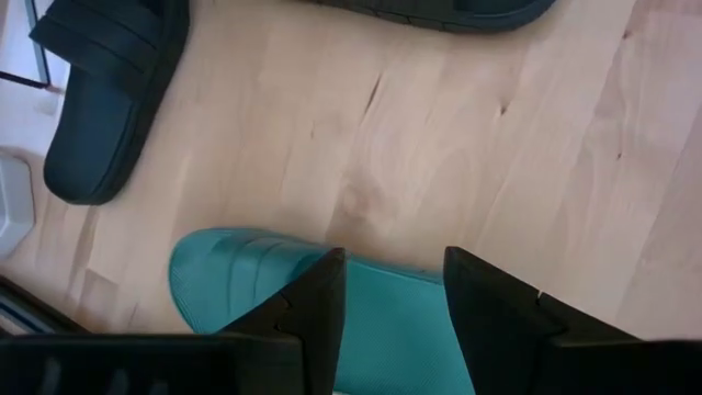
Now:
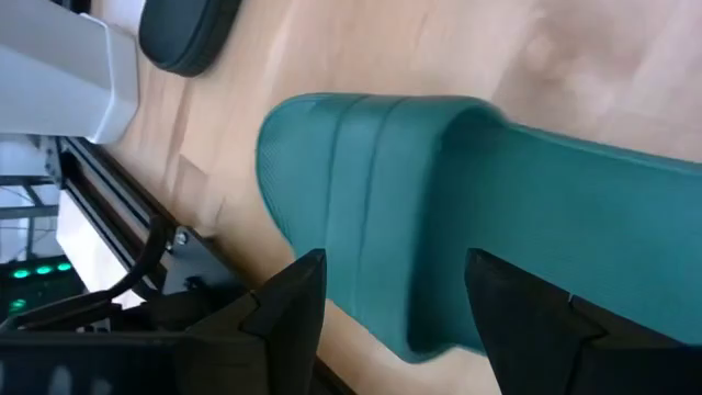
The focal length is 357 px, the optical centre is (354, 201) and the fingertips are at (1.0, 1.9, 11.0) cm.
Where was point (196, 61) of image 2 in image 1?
[104, 197]
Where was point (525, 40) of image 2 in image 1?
[342, 194]
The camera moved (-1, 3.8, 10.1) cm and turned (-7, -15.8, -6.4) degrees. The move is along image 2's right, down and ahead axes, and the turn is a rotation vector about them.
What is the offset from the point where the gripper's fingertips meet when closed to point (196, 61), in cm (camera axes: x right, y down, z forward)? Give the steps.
Match in image 1: (104, 197)
Lens distortion: small
Corrected for the turn = (104, 197) rotated by (7, 15.8, 6.4) degrees = (231, 137)
Shift in y = 137 - 61 = 76 px
Pixels from centre = 137 - 201 = -64 px
Depth = (focal length * move down - pixels from centre * move ahead) / shift = (357 * 3.8 - (-64) * 10.1) / 76 = (1356.6 - (-646.4)) / 76 = 2003 / 76 = 26.4 cm
Right of the camera = (x - centre x) * depth / focal length = (196 - 354) * 26.4 / 357 = -11.7 cm
Down from the camera = (y - centre y) * depth / focal length = (61 - 201) * 26.4 / 357 = -10.4 cm
From the fingertips = (right, down, depth) - fingertips = (-11.7, -10.4, 26.4) - (1.0, 1.9, 11.0) = (-12.7, -12.3, 15.4) cm
If I closed now, would that point be between the fingertips? no
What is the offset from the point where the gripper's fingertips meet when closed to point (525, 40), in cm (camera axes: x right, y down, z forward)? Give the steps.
Match in image 1: (342, 194)
Lens distortion: small
Corrected for the turn = (342, 194) rotated by (7, 15.8, 6.4) degrees = (446, 153)
Shift in y = 153 - 40 = 113 px
Pixels from centre = 153 - 201 = -48 px
Depth = (focal length * move down - pixels from centre * move ahead) / shift = (357 * 3.8 - (-48) * 10.1) / 113 = (1356.6 - (-484.8)) / 113 = 1841.4 / 113 = 16.3 cm
Right of the camera ≈ 7.9 cm
Down from the camera ≈ -7.5 cm
From the fingertips = (right, down, depth) - fingertips = (7.9, -7.5, 16.3) - (1.0, 1.9, 11.0) = (6.9, -9.4, 5.3) cm
If I closed now, would that point be between the fingertips? no
